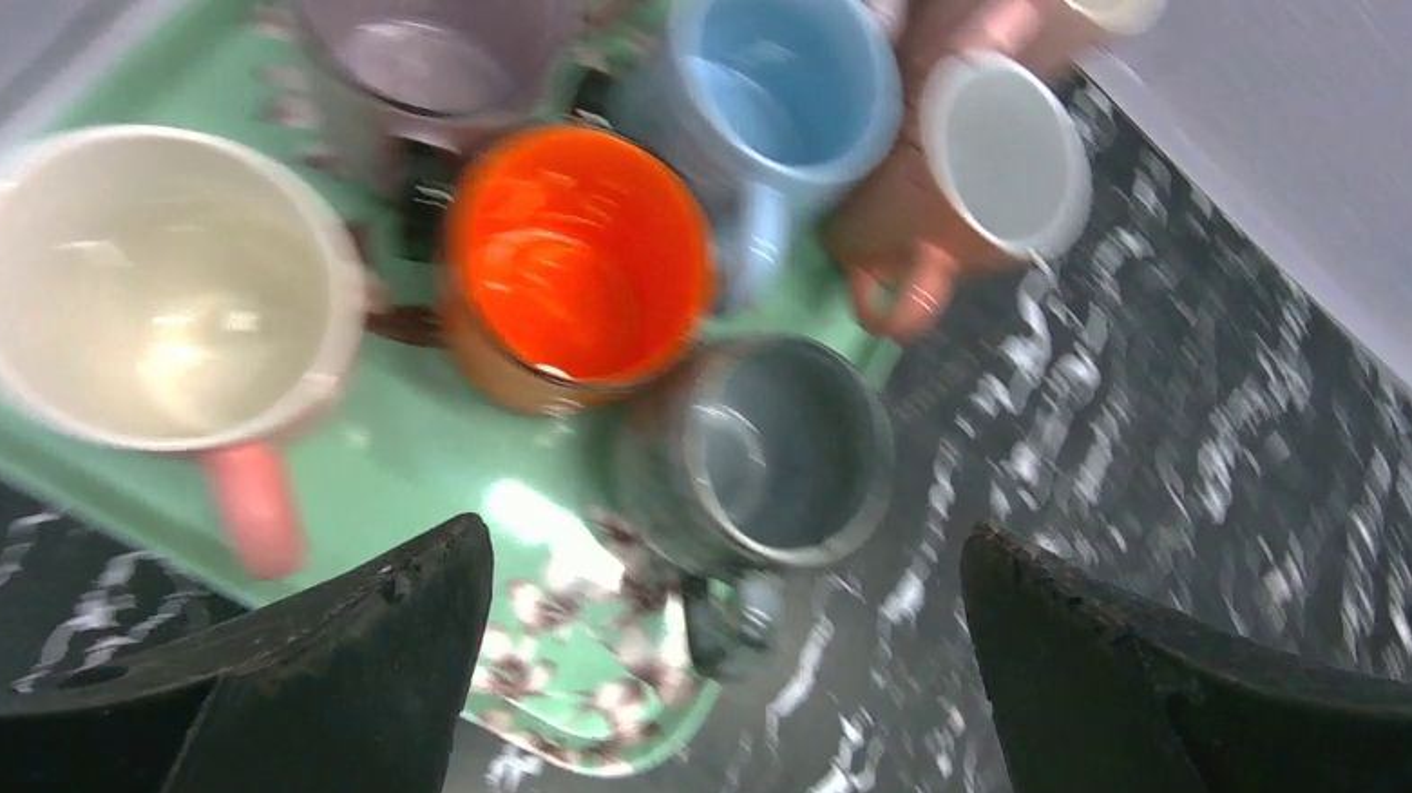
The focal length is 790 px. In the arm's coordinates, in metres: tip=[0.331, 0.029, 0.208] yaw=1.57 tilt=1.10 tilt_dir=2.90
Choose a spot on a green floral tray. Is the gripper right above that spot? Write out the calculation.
Green floral tray: pixel (589, 692)
Spot straight below the gripper: (533, 556)
Offset right in the image: about 0.025 m
Offset up in the image: about -0.055 m
Image right, in the arm's axes = (cos(yaw), sin(yaw)) = (cos(1.57), sin(1.57)) = (0.001, 1.000)
Image up, in the arm's axes = (-sin(yaw), cos(yaw)) = (-1.000, 0.001)
Move = offset right * image right + offset up * image up = 0.025 * (0.001, 1.000) + (-0.055) * (-1.000, 0.001) = (0.055, 0.025) m
Target = tip + move = (0.331, 0.029) + (0.055, 0.025) = (0.386, 0.054) m
Distance to move = sqrt(0.055^2 + 0.025^2) = 0.060 m
Lined up (within 0.02 m)? 0.060 >= 0.02, so no
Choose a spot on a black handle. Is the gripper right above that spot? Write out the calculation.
Black handle: pixel (428, 162)
Spot straight below the gripper: (533, 556)
Offset right in the image: about -0.054 m
Offset up in the image: about 0.121 m
Image right, in the arm's axes = (cos(yaw), sin(yaw)) = (cos(1.57), sin(1.57)) = (0.001, 1.000)
Image up, in the arm's axes = (-sin(yaw), cos(yaw)) = (-1.000, 0.001)
Move = offset right * image right + offset up * image up = -0.054 * (0.001, 1.000) + 0.121 * (-1.000, 0.001) = (-0.121, -0.054) m
Target = tip + move = (0.331, 0.029) + (-0.121, -0.054) = (0.210, -0.025) m
Distance to move = sqrt((-0.121)^2 + (-0.054)^2) = 0.133 m
Lined up (within 0.02 m)? 0.133 >= 0.02, so no
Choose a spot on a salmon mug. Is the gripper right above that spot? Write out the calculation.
Salmon mug: pixel (973, 203)
Spot straight below the gripper: (533, 556)
Offset right in the image: about 0.157 m
Offset up in the image: about 0.146 m
Image right, in the arm's axes = (cos(yaw), sin(yaw)) = (cos(1.57), sin(1.57)) = (0.001, 1.000)
Image up, in the arm's axes = (-sin(yaw), cos(yaw)) = (-1.000, 0.001)
Move = offset right * image right + offset up * image up = 0.157 * (0.001, 1.000) + 0.146 * (-1.000, 0.001) = (-0.146, 0.157) m
Target = tip + move = (0.331, 0.029) + (-0.146, 0.157) = (0.185, 0.186) m
Distance to move = sqrt((-0.146)^2 + 0.157^2) = 0.214 m
Lined up (within 0.02 m)? 0.214 >= 0.02, so no
